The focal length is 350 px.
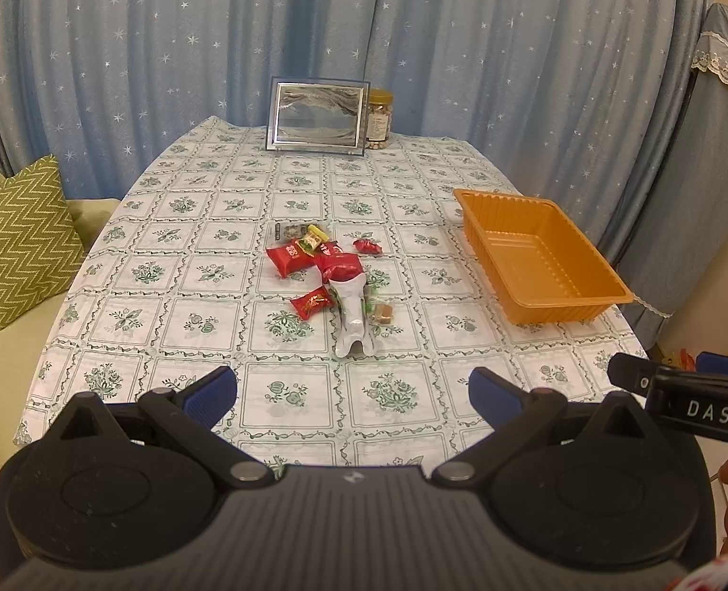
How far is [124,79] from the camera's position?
68.6cm

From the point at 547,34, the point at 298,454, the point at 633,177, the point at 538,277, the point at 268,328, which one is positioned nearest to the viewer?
the point at 298,454

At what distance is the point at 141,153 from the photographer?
87.6 centimetres

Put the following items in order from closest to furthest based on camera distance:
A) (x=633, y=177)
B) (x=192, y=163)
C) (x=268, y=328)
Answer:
(x=268, y=328) → (x=192, y=163) → (x=633, y=177)

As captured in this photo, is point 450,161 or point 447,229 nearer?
point 447,229

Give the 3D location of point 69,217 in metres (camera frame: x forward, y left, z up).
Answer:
(0.737, 0.844, 0.216)

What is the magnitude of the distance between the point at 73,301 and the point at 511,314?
0.566 m

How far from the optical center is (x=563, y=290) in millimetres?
492

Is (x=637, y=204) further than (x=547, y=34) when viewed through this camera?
Yes

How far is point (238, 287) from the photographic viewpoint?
416 millimetres

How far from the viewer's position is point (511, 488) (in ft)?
0.175

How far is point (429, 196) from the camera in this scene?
25.32 inches

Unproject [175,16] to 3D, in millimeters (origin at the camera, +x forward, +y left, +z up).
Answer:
(614, 493, 734)

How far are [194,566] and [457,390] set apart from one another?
13.31 inches

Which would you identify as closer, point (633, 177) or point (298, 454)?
point (298, 454)

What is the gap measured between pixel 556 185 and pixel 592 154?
0.212m

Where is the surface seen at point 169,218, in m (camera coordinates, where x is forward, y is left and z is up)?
(0.506, 0.315, 0.124)

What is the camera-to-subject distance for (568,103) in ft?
2.835

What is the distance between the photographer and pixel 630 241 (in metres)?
1.193

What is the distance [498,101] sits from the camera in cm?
95.5

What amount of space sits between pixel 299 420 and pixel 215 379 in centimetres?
20.8

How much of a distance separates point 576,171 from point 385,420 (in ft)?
4.406

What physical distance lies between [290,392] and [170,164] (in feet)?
1.959
